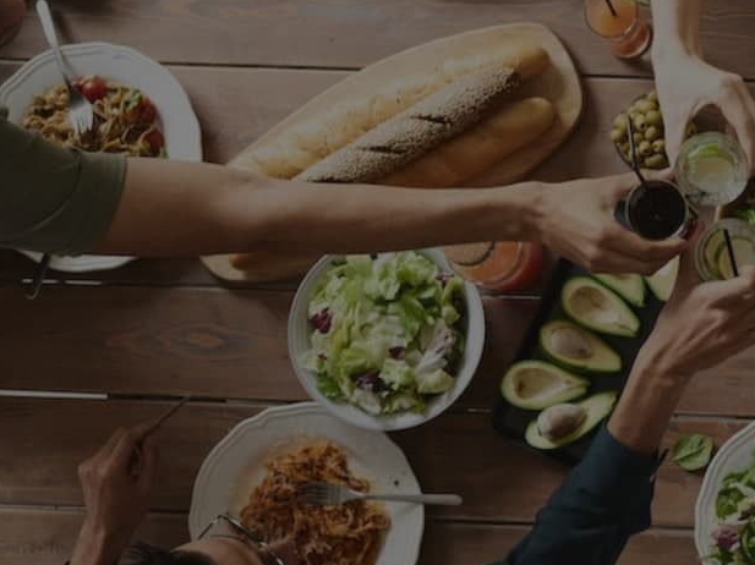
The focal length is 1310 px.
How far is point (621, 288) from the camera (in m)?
2.15
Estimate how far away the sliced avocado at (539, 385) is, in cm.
215.8
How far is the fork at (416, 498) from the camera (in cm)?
213.1
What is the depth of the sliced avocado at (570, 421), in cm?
212.1
